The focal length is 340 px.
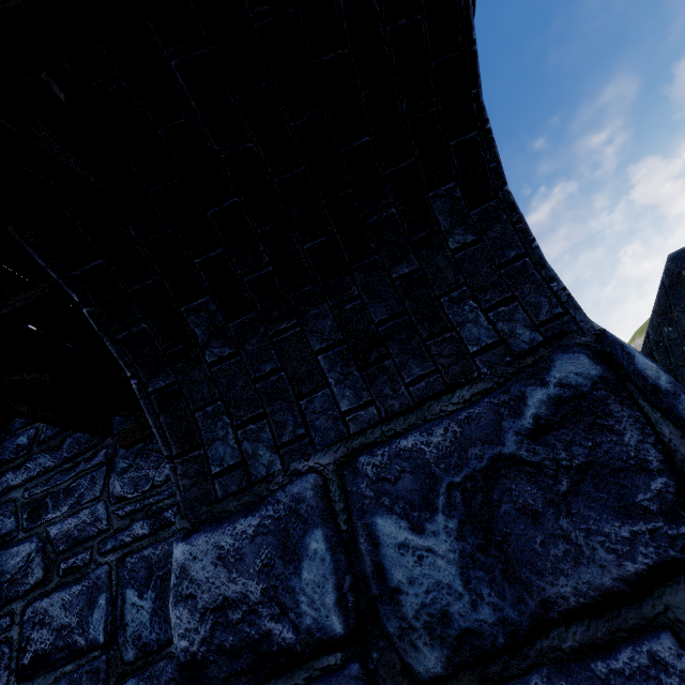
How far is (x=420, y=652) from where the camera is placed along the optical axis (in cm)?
121

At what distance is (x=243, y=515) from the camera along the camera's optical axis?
1.53 meters

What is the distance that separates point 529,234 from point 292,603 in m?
1.99

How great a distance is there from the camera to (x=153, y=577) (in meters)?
3.02

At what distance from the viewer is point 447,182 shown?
1.70 m

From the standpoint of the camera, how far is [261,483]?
62.1 inches

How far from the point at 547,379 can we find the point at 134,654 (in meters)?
3.75

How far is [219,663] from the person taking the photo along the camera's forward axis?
4.31 ft

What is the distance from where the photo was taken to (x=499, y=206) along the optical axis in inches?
68.6

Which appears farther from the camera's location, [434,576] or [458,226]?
[458,226]

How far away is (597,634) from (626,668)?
0.10 meters

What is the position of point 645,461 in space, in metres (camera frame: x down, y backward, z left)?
(0.46, -1.32, -1.17)

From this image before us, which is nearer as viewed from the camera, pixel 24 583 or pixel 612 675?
pixel 612 675

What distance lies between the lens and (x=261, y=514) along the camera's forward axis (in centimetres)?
152

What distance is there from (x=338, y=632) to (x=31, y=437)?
444 cm

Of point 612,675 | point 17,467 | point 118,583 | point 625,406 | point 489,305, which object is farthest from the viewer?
point 17,467

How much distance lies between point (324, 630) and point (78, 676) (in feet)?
10.0

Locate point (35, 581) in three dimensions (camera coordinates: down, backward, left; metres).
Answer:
(2.24, -3.21, 2.87)

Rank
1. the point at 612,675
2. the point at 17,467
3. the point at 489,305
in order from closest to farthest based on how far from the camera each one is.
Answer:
the point at 612,675, the point at 489,305, the point at 17,467

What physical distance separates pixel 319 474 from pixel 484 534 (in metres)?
0.70

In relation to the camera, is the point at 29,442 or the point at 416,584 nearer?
the point at 416,584

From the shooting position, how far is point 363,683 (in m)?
1.20

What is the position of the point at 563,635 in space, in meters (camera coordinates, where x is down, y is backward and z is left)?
(0.99, -1.15, -0.74)
